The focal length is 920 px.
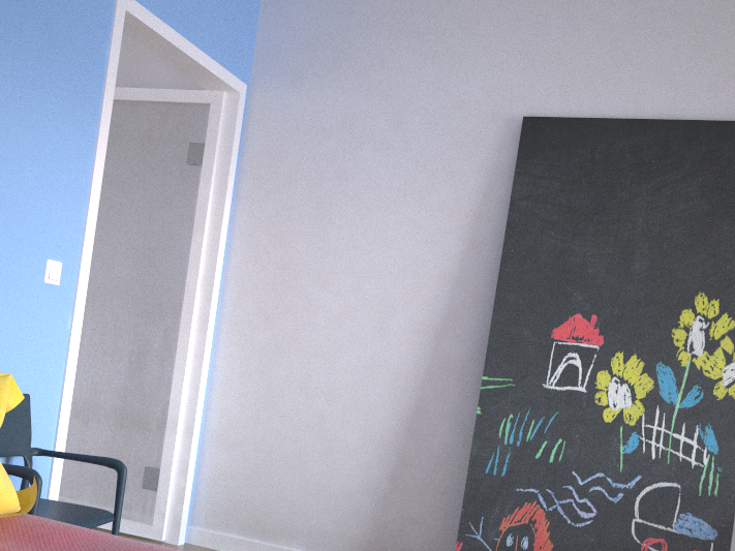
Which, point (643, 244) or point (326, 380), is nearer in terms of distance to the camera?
point (643, 244)

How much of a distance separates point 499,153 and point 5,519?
2.60 meters

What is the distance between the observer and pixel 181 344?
4109mm

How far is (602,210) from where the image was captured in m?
3.65

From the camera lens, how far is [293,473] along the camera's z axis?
3.98 m

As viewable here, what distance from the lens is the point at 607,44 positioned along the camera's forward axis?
12.5 feet

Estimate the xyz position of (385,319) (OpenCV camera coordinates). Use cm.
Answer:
(7, 19, 394)

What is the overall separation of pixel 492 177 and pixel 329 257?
0.78m

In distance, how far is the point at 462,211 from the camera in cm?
391

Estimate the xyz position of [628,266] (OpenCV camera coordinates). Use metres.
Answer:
(0.99, -0.03, 3.57)

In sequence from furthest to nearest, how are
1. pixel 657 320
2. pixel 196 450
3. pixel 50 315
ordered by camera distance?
pixel 196 450 → pixel 657 320 → pixel 50 315

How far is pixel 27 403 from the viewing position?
2918 mm

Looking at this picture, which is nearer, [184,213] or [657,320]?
[657,320]

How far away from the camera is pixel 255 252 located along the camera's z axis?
419 centimetres

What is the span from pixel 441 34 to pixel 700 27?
1020 millimetres

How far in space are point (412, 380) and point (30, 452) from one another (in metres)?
1.62

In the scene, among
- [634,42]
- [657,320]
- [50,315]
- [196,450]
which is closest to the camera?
[50,315]

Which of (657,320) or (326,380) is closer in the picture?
(657,320)

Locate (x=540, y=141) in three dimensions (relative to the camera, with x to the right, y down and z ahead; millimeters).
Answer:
(689, -534, 3799)

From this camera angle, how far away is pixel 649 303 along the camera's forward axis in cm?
351

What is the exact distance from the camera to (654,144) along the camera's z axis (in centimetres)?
365

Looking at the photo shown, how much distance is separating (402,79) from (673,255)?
1.38 meters

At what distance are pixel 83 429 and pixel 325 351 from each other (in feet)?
4.03
